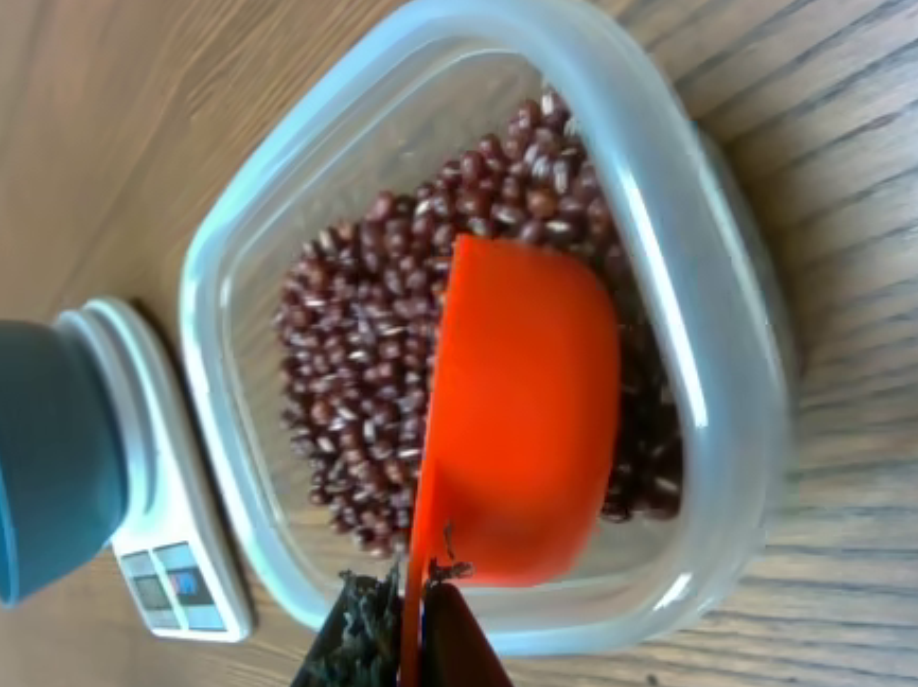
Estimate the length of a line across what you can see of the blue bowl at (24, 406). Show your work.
Real span ≈ 14.0 cm
Opposite edges: (2, 322), (65, 575)
Apparent span = sqrt((65 - 2)^2 + (575 - 322)^2) = 261 px
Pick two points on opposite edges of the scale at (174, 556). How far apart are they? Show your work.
Real span ≈ 21.3 cm
Opposite edges: (96, 299), (200, 640)
Apparent span = sqrt((200 - 96)^2 + (640 - 299)^2) = 357 px
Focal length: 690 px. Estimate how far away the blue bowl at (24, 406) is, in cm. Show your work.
Depth = focal length * real span / apparent span = 690 * 14.0 / 261 = 37.0 cm
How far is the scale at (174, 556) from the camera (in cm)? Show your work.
Depth = focal length * real span / apparent span = 690 * 21.3 / 357 = 41.2 cm
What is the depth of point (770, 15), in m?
0.141
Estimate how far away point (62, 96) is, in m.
0.474
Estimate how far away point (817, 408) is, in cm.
14.9
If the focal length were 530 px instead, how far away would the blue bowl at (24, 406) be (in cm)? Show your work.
Depth = focal length * real span / apparent span = 530 * 14.0 / 261 = 28.4 cm
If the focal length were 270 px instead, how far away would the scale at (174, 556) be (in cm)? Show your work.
Depth = focal length * real span / apparent span = 270 * 21.3 / 357 = 16.1 cm
